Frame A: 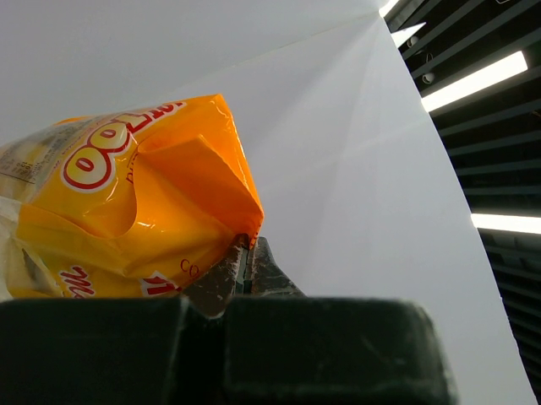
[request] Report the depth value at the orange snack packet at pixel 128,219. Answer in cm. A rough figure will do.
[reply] 10 cm
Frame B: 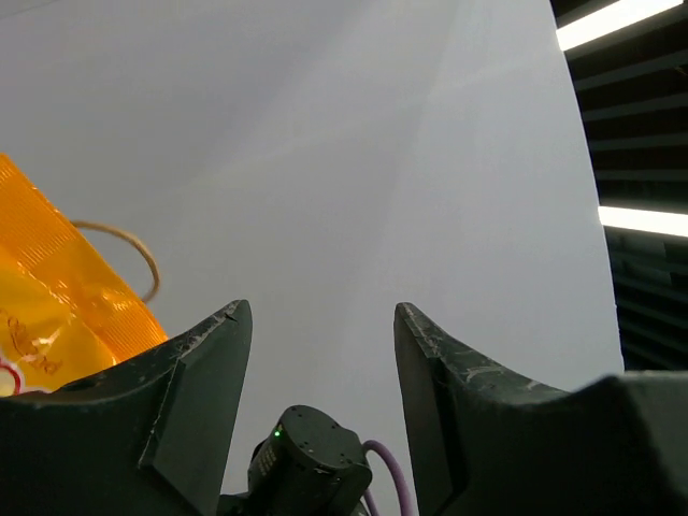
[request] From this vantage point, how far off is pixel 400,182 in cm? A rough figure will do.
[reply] 59 cm
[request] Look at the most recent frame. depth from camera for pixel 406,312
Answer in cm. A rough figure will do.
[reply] 13 cm
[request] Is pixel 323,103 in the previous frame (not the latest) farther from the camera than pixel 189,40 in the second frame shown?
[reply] yes
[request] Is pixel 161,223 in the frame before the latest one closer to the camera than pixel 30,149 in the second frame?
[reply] yes
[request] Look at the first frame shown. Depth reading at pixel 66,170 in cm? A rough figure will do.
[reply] 10 cm
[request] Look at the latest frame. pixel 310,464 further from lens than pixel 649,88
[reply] no
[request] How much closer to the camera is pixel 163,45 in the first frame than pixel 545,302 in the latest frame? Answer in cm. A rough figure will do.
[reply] 17 cm
